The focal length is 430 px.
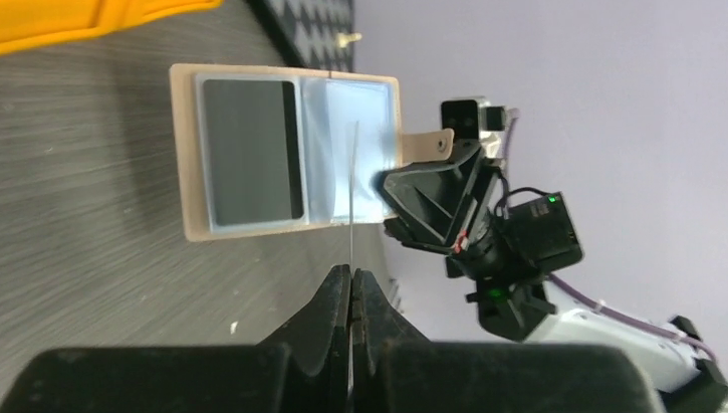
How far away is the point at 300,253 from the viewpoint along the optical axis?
0.480m

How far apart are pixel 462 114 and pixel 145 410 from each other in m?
0.409

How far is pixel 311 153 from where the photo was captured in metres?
0.280

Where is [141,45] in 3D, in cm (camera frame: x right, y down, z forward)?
(-14.6, -10.5, 28.3)

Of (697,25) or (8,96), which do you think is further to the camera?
(697,25)

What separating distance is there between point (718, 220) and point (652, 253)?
4.42 inches

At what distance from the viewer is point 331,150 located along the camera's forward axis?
28.8 centimetres

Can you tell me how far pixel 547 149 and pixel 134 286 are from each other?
704 mm

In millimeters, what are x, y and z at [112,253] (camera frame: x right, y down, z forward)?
(-141, 27, 240)

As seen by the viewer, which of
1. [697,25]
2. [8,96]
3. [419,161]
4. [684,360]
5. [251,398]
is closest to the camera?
[251,398]

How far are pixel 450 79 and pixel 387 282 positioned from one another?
393 mm

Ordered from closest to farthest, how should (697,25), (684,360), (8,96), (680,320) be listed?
(8,96) → (684,360) → (680,320) → (697,25)

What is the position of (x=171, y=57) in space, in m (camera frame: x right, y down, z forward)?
(-0.139, -0.107, 0.311)

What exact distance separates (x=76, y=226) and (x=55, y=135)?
0.155 feet

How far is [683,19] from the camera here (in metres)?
0.680

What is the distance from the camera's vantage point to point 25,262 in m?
0.192

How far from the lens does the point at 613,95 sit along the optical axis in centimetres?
72.6

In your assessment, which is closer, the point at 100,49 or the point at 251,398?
the point at 251,398

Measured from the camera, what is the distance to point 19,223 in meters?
0.192

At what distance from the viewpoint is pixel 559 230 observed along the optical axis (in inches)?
15.78

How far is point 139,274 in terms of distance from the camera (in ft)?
0.837

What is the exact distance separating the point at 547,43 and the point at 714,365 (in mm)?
519
